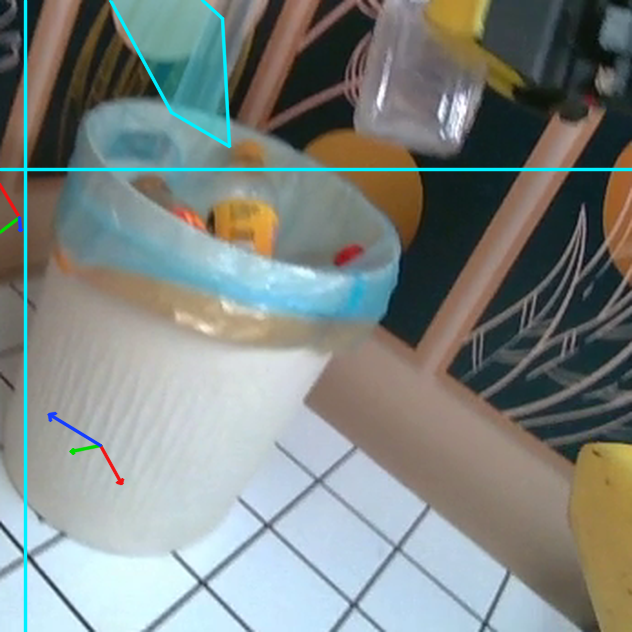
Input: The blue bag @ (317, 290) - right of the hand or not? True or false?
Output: True
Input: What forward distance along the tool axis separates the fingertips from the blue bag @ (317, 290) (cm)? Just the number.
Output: 32.6
